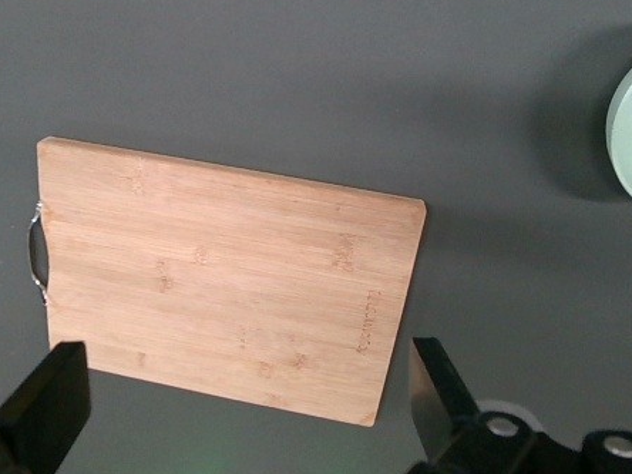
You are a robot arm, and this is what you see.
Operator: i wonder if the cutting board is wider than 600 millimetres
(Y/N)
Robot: N
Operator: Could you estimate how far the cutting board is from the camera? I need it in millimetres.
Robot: 489 millimetres
